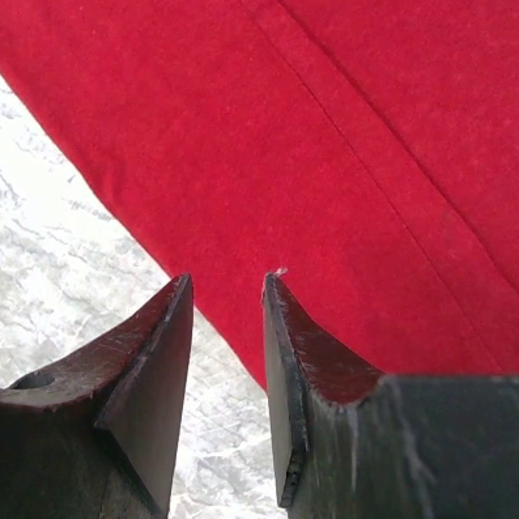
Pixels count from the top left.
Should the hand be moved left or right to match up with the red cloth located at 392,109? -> Right.
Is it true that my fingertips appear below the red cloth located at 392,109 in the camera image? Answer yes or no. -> Yes.
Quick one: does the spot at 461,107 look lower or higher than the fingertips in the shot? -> Higher.
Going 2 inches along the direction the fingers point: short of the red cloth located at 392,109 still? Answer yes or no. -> Yes.
